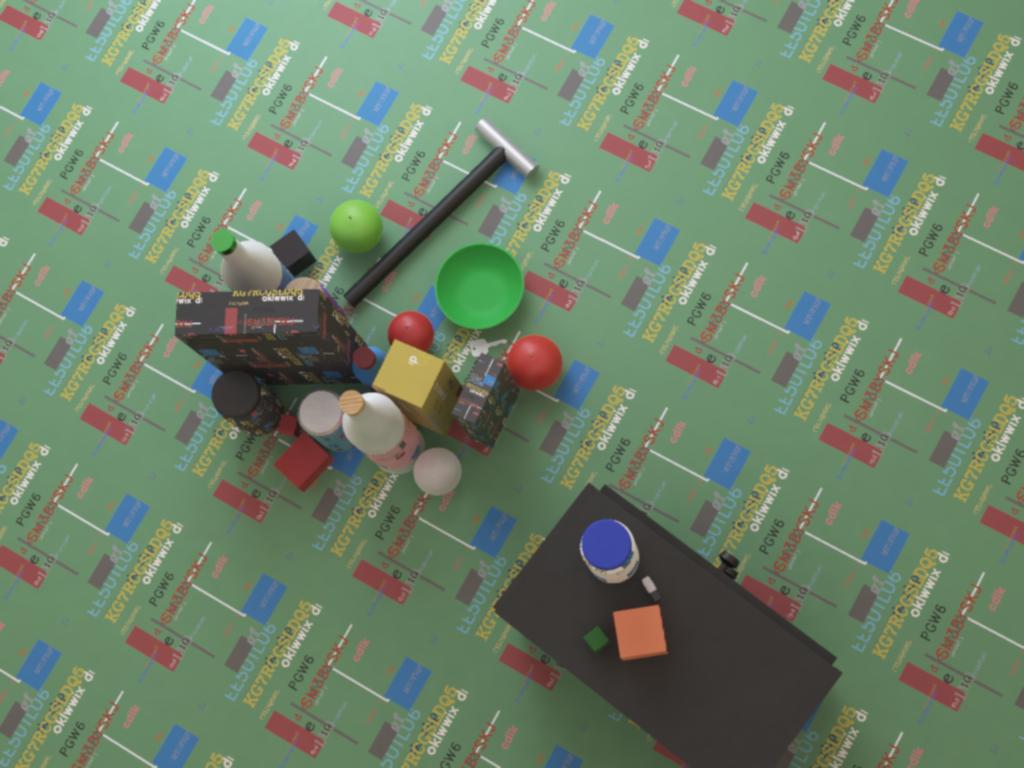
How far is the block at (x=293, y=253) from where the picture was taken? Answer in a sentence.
The block at (x=293, y=253) lies at roughly 2.25 meters from the camera.

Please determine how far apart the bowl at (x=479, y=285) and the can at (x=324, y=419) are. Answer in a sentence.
Measured in 3D, the distance from the bowl at (x=479, y=285) to the can at (x=324, y=419) is 0.32 meters.

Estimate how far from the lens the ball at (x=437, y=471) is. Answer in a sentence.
In camera coordinates, the ball at (x=437, y=471) has a depth of 2.13 meters.

